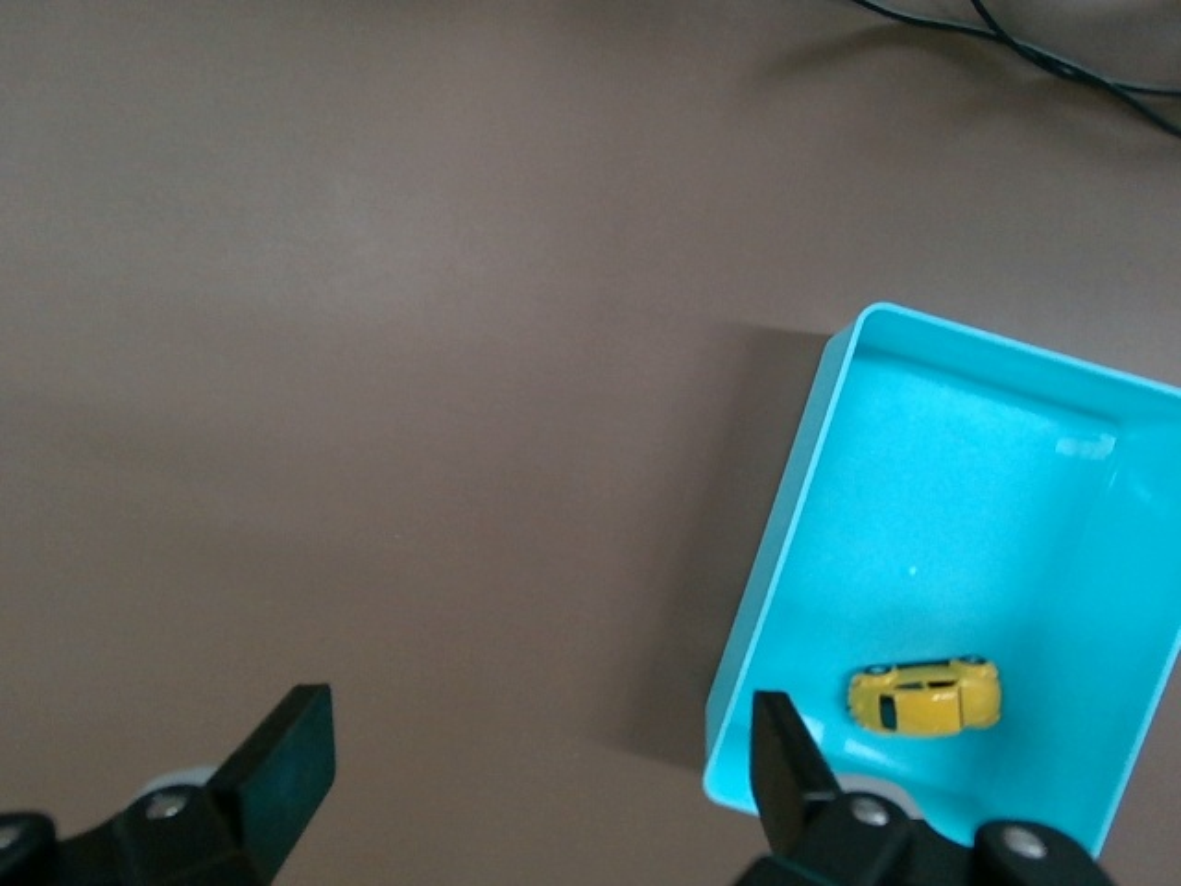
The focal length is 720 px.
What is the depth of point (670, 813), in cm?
54.8
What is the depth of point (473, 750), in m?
0.554
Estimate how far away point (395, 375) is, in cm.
53.9
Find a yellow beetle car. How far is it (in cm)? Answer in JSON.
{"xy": [949, 696], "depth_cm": 48.9}
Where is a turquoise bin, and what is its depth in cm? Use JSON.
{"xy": [978, 499], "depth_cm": 51.7}
